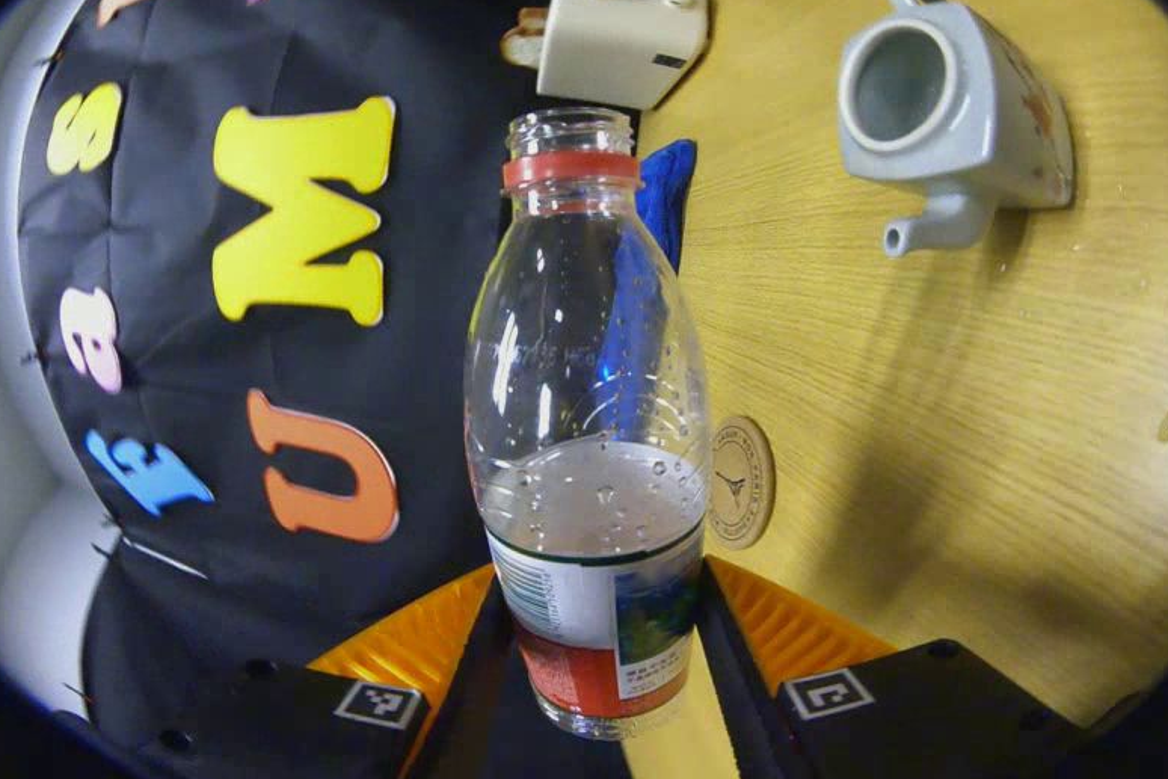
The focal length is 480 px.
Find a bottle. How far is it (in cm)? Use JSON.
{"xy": [584, 388], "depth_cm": 8.9}
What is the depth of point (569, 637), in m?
0.097
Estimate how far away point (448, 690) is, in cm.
7.0
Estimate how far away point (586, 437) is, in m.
0.090
